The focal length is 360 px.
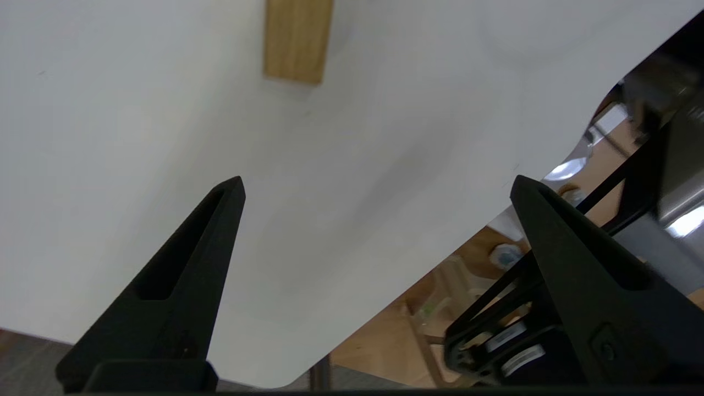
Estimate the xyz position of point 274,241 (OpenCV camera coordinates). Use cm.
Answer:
(-6.4, 2.9, 27.3)

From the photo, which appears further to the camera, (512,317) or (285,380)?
(285,380)

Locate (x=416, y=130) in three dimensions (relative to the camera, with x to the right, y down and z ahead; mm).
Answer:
(38, -47, 228)

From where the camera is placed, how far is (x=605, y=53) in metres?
0.209

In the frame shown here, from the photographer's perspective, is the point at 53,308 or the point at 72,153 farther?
the point at 53,308

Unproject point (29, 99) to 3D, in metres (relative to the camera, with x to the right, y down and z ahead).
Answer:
(-0.178, -0.057, 0.192)

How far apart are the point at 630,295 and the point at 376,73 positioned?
16.6cm

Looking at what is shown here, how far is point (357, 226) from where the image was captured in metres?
0.273

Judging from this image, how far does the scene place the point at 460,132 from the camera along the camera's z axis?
232mm

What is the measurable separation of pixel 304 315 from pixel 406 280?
102 mm

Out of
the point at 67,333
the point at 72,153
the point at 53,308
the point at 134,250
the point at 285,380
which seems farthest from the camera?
the point at 285,380

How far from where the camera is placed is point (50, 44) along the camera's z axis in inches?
6.96

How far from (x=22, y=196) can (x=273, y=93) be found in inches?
7.05

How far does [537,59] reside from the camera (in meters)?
0.208

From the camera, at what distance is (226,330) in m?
0.336

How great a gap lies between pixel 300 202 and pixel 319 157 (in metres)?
0.039

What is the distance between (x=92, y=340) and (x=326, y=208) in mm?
197

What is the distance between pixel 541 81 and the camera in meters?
0.216

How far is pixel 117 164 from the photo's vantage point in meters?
0.220

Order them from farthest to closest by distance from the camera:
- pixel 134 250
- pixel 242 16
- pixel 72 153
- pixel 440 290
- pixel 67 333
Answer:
pixel 440 290 > pixel 67 333 > pixel 134 250 > pixel 72 153 > pixel 242 16

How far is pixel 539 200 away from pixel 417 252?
0.650 ft

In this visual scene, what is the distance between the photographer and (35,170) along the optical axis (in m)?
0.217

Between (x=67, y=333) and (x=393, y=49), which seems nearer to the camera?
(x=393, y=49)
